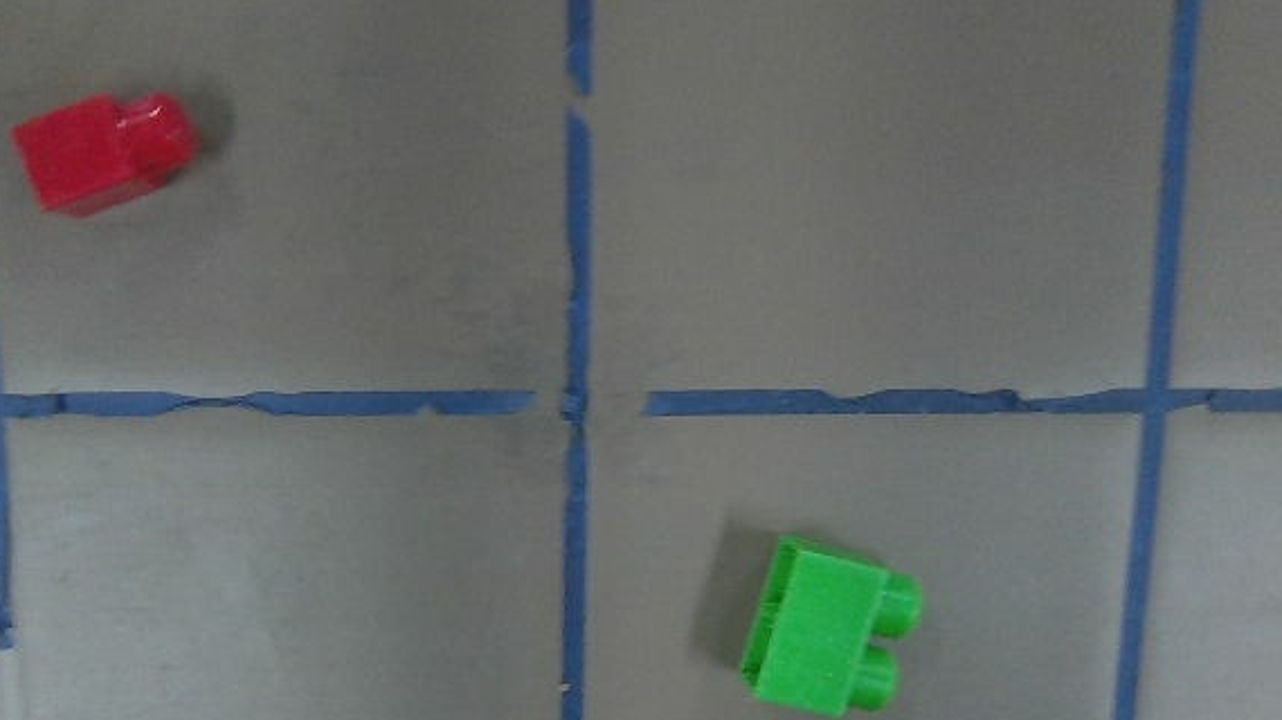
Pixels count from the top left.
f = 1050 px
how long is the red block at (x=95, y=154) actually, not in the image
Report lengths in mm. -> ~61 mm
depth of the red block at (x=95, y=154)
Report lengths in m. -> ~0.379 m
